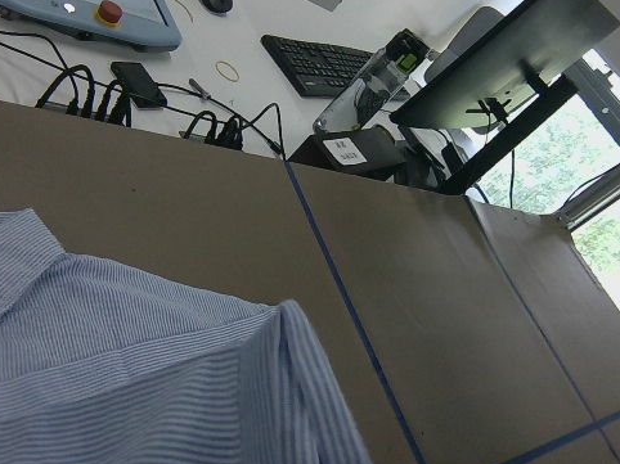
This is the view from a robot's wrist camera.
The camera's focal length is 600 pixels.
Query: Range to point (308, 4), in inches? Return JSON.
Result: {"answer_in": 55.7}
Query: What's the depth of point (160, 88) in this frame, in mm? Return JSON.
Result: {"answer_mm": 831}
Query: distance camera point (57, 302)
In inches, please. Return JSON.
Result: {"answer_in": 16.5}
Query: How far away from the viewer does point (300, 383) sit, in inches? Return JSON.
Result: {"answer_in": 7.4}
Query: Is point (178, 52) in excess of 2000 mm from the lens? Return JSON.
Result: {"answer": false}
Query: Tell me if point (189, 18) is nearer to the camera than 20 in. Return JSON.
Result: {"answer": false}
